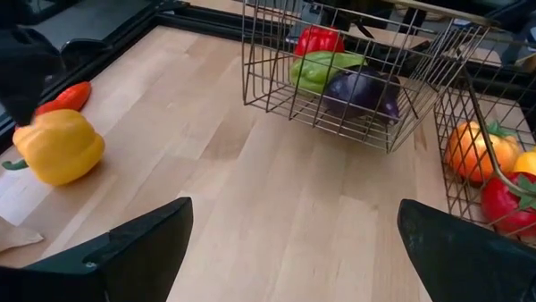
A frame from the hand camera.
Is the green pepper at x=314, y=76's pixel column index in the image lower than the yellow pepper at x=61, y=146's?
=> No
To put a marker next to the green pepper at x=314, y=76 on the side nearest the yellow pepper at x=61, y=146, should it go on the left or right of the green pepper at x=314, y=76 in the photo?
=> Left
